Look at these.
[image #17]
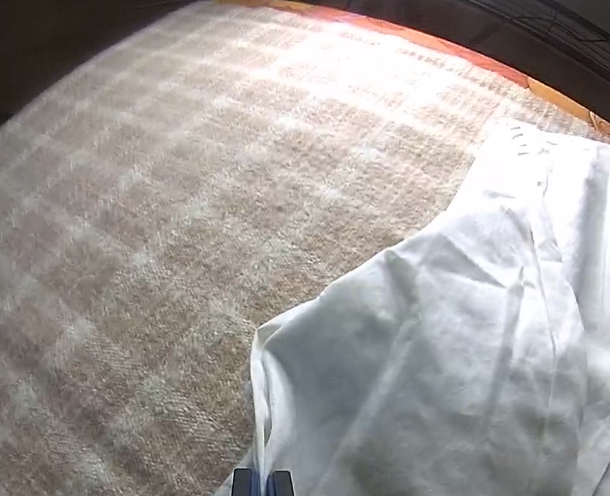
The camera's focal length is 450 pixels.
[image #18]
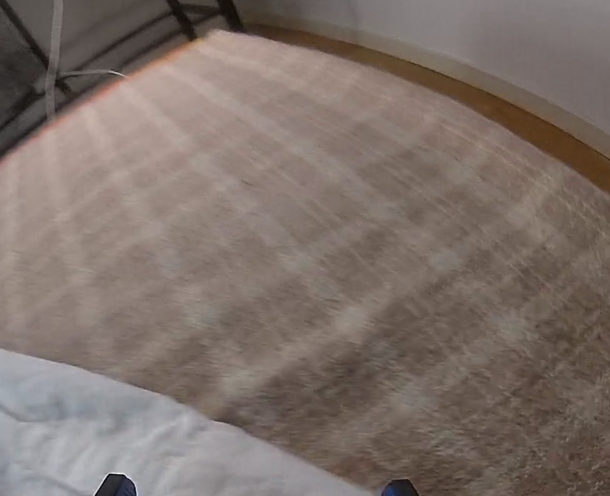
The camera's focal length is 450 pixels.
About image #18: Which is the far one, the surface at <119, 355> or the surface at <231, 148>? The surface at <231, 148> is farther.
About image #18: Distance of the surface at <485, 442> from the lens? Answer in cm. It's about 12.7 cm away.
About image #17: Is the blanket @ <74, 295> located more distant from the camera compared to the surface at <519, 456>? yes
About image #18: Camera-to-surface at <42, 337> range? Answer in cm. Maybe 20.6 cm.
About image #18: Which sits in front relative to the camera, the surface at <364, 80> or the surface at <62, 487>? Going with the surface at <62, 487>.
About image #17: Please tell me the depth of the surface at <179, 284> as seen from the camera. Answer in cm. Estimated at 19.2 cm.
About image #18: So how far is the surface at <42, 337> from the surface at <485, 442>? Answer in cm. Estimated: 21.4 cm.
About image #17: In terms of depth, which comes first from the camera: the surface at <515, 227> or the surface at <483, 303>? Pretty sure it's the surface at <483, 303>.
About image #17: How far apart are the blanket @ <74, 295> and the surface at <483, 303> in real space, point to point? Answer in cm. About 17.9 cm apart.
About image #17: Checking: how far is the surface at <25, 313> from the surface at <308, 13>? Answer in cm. roughly 33.1 cm
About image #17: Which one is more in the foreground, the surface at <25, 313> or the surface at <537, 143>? The surface at <25, 313>, it seems.
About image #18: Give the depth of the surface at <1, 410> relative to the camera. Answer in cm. That's 17.5 cm.
